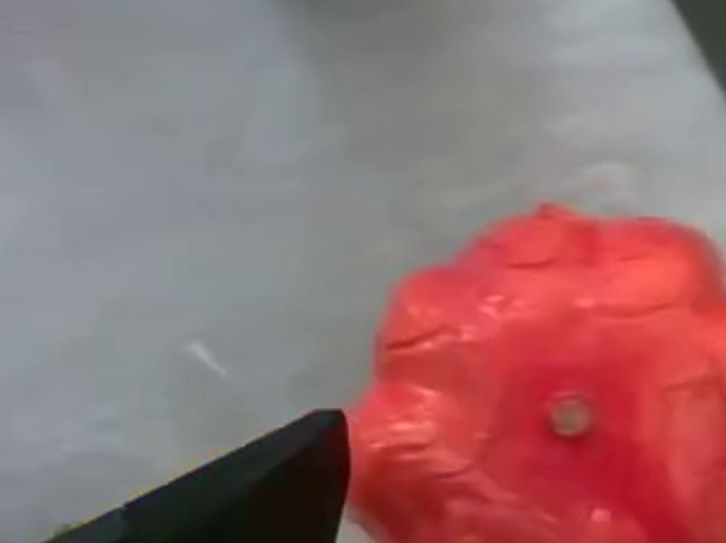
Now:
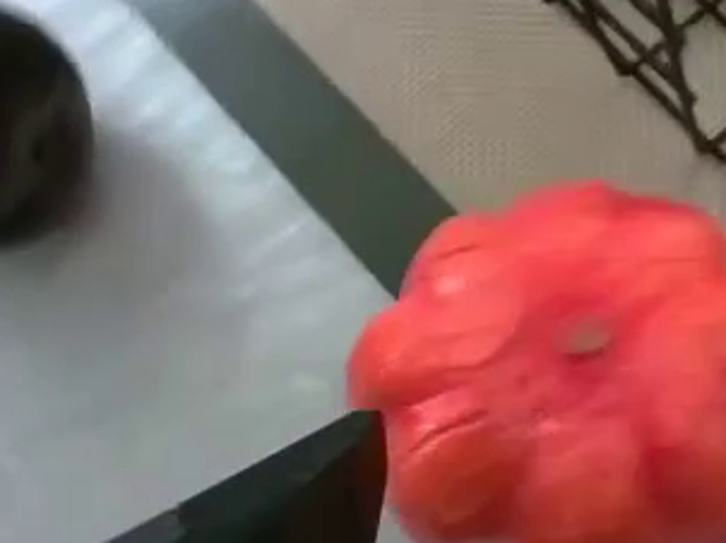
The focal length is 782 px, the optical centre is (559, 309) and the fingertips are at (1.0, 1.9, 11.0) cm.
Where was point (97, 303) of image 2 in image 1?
[398, 31]
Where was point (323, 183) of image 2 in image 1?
out of view
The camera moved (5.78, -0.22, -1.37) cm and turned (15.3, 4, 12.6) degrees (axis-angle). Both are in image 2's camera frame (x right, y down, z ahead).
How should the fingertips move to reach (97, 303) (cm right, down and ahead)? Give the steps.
Same point in image 1: (398, 31)
Lens distortion: small
Without the rotation = (398, 31) rotated by (-15.3, -4, -12.6) degrees = (317, 292)
Parallax in x = 317 − 97 = 220 px
Pixels from centre = 317 − 559 = -242 px
Depth = (focal length × move right − pixels from centre × move ahead) ÷ parallax = (782 × 5.78 − (-242) × (-1.37)) ÷ 220 = (4519.96 − 331.54) ÷ 220 = 4188.42 ÷ 220 = 19.0 cm
Right of the camera ≈ -11.4 cm
Down from the camera ≈ -0.1 cm
From the fingertips = (right, down, depth) − fingertips = (-11.4, -0.1, 19.0) − (1.0, 1.9, 11.0) = (-12.4, -2.0, 8.0) cm
Would the fingertips close on that exact spot? no
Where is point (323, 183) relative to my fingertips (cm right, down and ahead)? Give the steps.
Same point in image 1: out of view, so can't triangulate
Depth ≈ 19.3 cm
Right of the camera = (x − centre x) × depth ÷ focal length = (323 − 559) × 19.3 ÷ 782 = -5.8 cm
Down from the camera = (y − centre y) × depth ÷ focal length = (183 − 309) × 19.3 ÷ 782 = -3.1 cm
From the fingertips = (right, down, depth) − fingertips = (-5.8, -3.1, 19.3) − (1.0, 1.9, 11.0) = (-6.8, -5.0, 8.3) cm
Would the fingertips close on that exact spot? no
